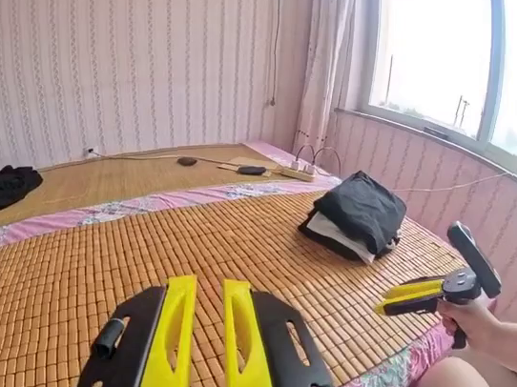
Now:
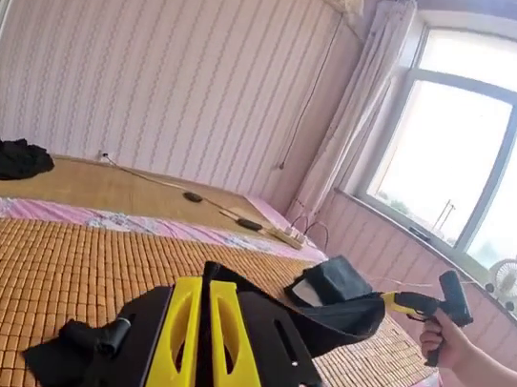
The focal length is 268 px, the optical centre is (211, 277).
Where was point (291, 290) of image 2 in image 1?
[306, 226]
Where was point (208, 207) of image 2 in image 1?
[205, 166]
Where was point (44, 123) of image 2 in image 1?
[22, 143]
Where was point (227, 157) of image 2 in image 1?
[213, 112]
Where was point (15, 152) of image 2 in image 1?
[2, 181]
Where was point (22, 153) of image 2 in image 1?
[9, 179]
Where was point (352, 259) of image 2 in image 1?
[374, 174]
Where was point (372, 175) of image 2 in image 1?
[370, 85]
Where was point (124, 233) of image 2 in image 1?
[118, 220]
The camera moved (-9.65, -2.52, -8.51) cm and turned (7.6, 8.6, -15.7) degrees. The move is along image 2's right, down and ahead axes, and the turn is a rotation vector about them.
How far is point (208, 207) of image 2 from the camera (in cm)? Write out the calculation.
Match in image 1: (205, 166)
Lens distortion: too large to triangulate
Depth: about 169.6 cm
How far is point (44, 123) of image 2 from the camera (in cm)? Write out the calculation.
Match in image 1: (22, 143)
Lens distortion: too large to triangulate
Depth: about 157.8 cm
